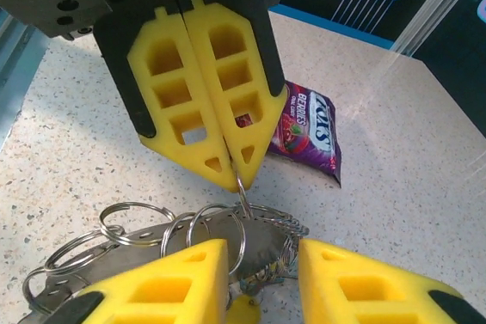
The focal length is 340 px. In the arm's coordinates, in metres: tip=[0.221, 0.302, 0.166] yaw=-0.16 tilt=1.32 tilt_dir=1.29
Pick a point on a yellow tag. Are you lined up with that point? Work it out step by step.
Yellow tag: pixel (244, 319)
Spot straight below the gripper: below the picture
Gap right in the picture ≈ 0.053 m
Gap up in the picture ≈ 0.036 m
Picture right, in the arm's axes = (cos(yaw), sin(yaw)) = (cos(-0.16), sin(-0.16)) = (0.987, -0.159)
Picture up, in the arm's axes = (-sin(yaw), cos(yaw)) = (0.159, 0.987)
Move = gap right · picture right + gap up · picture up = 0.053 · (0.987, -0.159) + 0.036 · (0.159, 0.987) = (0.058, 0.027) m
New position = tip + move = (0.221, 0.302) + (0.058, 0.027) = (0.279, 0.329) m
Length of the move = √(0.058² + 0.027²) = 0.064 m
Lined up (within 0.02 m)? 0.064 ≥ 0.02, so no
